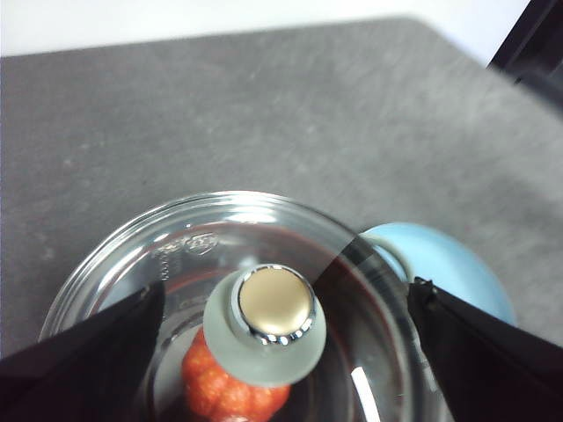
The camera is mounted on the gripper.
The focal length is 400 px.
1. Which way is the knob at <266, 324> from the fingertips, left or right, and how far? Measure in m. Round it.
0.01 left
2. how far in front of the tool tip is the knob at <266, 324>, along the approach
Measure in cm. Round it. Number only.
5
